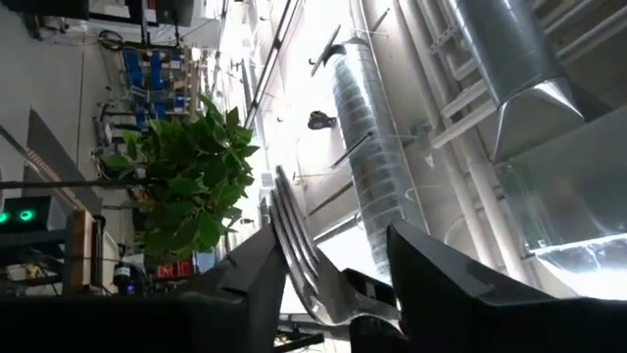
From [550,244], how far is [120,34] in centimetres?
463.1

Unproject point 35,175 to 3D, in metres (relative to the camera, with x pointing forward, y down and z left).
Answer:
(2.919, -0.039, 2.604)

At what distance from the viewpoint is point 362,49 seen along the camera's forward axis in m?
2.639

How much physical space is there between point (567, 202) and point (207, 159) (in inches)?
48.39

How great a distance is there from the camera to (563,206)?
1.104 m

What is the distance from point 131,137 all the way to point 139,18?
12.514 feet

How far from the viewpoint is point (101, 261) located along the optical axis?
4.831 feet

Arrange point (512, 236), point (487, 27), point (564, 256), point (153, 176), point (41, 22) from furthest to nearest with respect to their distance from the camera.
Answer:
point (41, 22) → point (512, 236) → point (487, 27) → point (564, 256) → point (153, 176)

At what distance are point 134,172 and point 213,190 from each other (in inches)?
4.73

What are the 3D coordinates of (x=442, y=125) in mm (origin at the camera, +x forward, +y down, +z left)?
(2015, -345, -806)

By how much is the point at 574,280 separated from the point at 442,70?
144.2 cm

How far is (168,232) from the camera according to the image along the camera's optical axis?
404mm

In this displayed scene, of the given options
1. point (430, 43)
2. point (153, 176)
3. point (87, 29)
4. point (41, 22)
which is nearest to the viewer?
point (153, 176)

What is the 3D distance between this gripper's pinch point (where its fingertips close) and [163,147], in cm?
38.6

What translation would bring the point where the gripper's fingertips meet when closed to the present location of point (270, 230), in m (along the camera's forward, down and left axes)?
(-0.018, -0.004, 0.023)

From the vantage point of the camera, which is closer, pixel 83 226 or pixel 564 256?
pixel 564 256

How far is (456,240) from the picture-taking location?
208.8cm

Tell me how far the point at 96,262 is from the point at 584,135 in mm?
1996

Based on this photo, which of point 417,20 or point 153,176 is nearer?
point 153,176

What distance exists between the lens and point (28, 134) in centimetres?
287.7

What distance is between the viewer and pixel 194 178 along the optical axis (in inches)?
16.07

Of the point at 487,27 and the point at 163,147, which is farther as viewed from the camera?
the point at 487,27

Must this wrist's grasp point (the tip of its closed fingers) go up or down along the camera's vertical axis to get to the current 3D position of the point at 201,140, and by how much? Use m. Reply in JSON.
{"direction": "up", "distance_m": 0.070}

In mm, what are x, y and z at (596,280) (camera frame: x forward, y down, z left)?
(1047, 339, -935)

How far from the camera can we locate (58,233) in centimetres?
134.9

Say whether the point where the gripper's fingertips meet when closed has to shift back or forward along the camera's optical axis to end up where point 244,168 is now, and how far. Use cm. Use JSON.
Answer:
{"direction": "forward", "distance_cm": 35.1}

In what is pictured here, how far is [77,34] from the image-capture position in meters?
3.535
